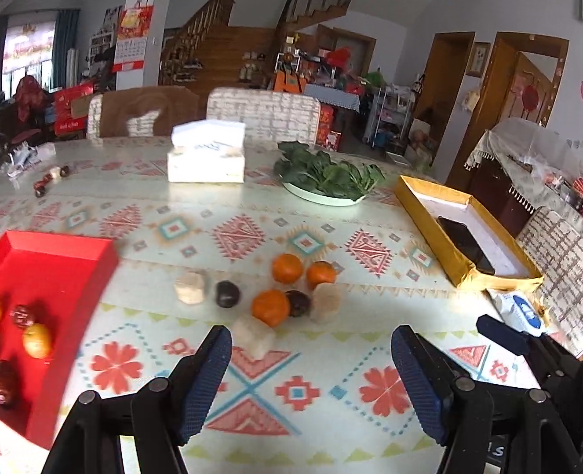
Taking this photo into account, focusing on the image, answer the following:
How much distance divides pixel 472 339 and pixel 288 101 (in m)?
0.904

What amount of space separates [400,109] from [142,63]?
10.934ft

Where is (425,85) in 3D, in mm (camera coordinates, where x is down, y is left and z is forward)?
(-2204, -1832, 3059)

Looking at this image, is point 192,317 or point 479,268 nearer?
point 192,317

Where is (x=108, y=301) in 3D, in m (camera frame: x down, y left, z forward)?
(0.063, 0.195, 0.233)

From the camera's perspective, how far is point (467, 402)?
0.055m

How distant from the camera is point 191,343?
0.218 metres

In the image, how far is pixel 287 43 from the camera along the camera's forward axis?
2.347m

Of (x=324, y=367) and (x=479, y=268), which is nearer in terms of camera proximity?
(x=324, y=367)

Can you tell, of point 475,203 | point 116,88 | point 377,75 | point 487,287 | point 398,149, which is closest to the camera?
point 487,287

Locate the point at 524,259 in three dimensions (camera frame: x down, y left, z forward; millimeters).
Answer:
(34, -459, 388)

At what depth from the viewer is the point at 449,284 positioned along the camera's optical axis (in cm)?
34.0

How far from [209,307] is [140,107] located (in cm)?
88.4

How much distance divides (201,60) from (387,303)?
4125 mm

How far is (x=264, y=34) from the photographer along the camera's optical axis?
344.2 cm

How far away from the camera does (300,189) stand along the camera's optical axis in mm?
448

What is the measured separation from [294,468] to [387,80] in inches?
205.27

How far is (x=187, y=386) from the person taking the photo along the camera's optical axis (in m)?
0.071

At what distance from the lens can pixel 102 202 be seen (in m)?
0.374

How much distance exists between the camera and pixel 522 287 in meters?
0.328

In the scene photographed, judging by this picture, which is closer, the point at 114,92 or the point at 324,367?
the point at 324,367

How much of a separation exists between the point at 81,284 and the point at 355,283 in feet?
1.066

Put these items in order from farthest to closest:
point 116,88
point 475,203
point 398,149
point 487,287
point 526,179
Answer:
point 398,149 → point 116,88 → point 526,179 → point 475,203 → point 487,287
